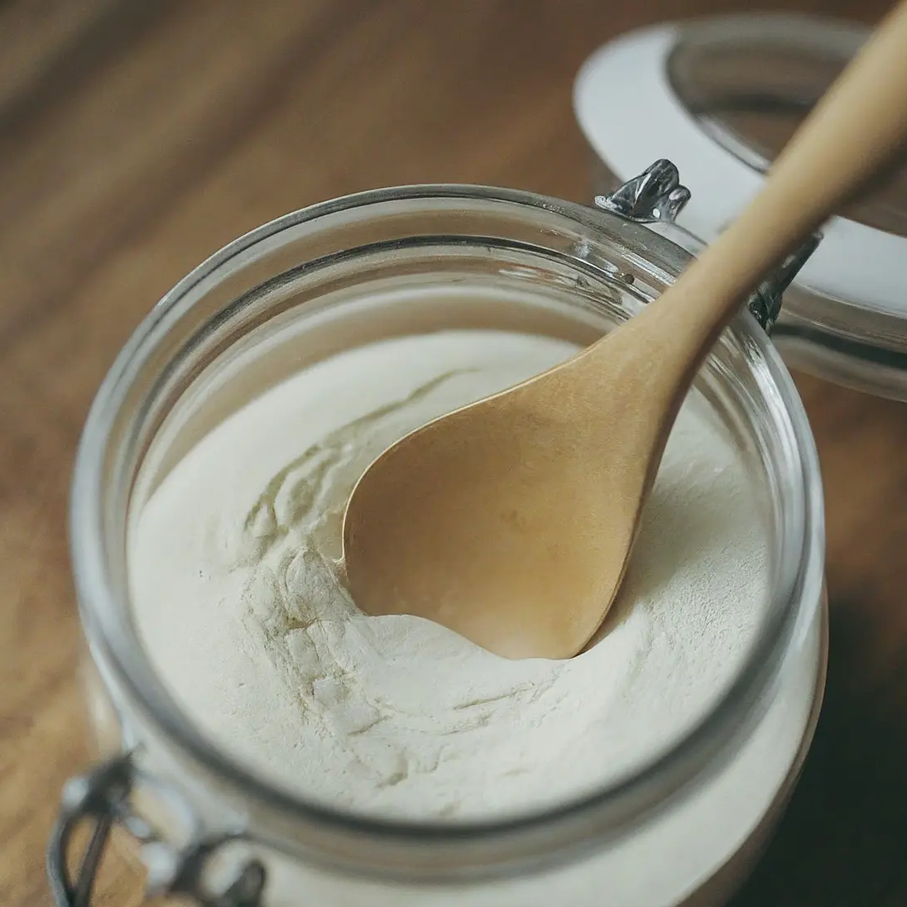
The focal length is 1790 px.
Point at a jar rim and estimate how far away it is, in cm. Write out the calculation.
Location: (435, 836)
Edges: (74, 544), (784, 655)
Span in pixels = sqrt((784 - 74)**2 + (655 - 544)**2) = 719 px
Actual span ~ 9.3 cm
Depth = focal length * actual span / span in pixels = 1790 * 9.3 / 719 = 23.2 cm
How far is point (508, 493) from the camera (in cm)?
27.5
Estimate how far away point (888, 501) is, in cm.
32.4
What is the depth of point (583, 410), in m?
0.262
